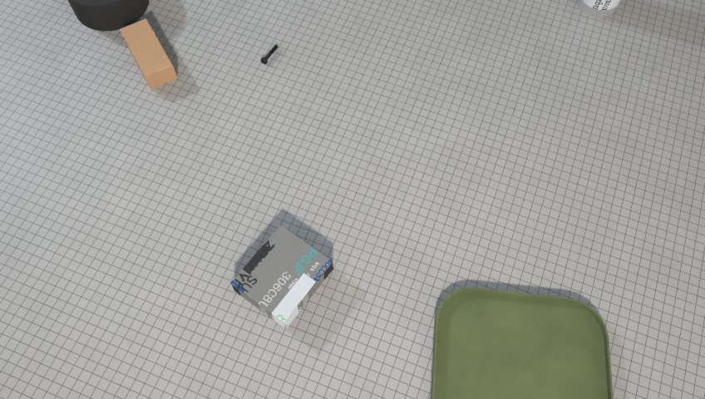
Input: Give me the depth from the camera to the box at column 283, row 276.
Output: ~0.682 m
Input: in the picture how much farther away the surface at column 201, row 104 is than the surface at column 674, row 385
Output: ~0.150 m
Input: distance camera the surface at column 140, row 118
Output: ~0.803 m
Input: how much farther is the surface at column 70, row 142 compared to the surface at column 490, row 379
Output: ~0.124 m
